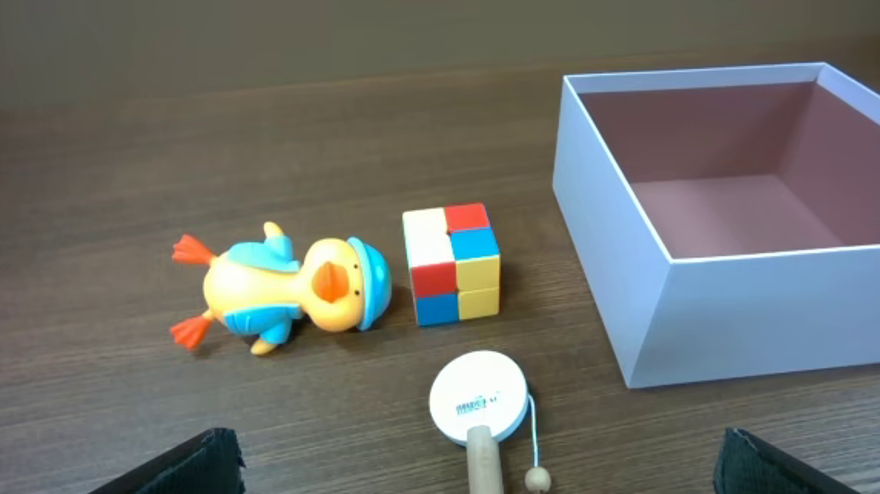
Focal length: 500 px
If a card slides sideways across the lens and the glossy yellow-and-blue toy is still visible after the two-by-two coloured cube at (450, 240) is hidden, which side did the card come from, left or right?
(A) left
(B) right
(B)
Which way should I push the two-by-two coloured cube at (450, 240) to get it farther from the glossy yellow-and-blue toy: left or right, from the camera's view?
(A) left
(B) right
(B)
